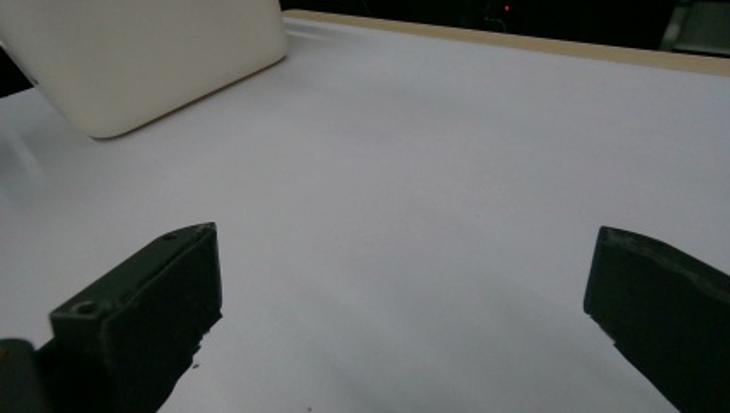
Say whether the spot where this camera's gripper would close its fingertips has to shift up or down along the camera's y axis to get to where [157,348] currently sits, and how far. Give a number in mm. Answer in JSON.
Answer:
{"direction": "down", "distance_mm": 17}

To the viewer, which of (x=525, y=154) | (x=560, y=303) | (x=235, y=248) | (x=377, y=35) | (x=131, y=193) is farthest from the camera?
(x=377, y=35)

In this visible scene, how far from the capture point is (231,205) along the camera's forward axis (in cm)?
24.9

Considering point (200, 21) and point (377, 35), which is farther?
point (377, 35)

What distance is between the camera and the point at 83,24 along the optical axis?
28.7cm

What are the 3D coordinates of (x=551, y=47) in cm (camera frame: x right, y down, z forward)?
(18.1, -15.4, 35.6)

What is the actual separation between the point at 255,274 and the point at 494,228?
131 mm

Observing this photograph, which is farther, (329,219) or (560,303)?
(329,219)

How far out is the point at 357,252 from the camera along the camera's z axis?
0.20 metres

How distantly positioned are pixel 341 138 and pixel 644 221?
199 mm

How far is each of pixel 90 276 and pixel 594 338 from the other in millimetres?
265

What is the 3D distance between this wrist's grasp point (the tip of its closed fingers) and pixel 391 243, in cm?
9.2

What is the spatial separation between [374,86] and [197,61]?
6.93 inches

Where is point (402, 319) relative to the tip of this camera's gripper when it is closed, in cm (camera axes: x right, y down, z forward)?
(0.8, 4.2, 5.7)

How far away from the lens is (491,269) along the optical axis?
0.18 meters

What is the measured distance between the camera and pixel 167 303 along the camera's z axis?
0.230 feet

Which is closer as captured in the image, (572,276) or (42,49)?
(572,276)

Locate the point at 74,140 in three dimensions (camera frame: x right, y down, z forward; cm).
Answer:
(-28.1, -6.6, 36.1)

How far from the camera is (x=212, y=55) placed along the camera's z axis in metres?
0.37

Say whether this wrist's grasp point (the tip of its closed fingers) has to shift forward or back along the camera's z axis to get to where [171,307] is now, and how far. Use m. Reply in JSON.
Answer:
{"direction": "back", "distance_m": 0.042}

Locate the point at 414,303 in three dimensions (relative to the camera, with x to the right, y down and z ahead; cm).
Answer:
(2.4, 4.5, 17.4)

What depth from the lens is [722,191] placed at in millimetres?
195

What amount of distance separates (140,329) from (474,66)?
359mm

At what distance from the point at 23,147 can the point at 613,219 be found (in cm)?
50.3

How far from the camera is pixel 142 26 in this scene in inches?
12.41

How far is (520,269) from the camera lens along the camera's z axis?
0.586 feet

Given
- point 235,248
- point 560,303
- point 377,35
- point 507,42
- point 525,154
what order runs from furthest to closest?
point 377,35
point 507,42
point 525,154
point 235,248
point 560,303
